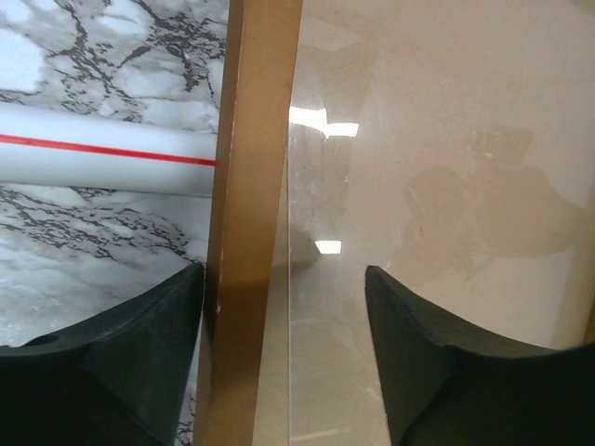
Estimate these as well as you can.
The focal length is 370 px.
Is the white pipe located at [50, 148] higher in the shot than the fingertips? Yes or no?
Yes.
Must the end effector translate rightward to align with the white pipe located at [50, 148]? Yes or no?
no
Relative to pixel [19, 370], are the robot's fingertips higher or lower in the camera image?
In the camera image, the robot's fingertips appear higher than pixel [19, 370].
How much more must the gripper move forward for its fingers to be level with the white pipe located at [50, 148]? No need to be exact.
Still 0.01 meters.
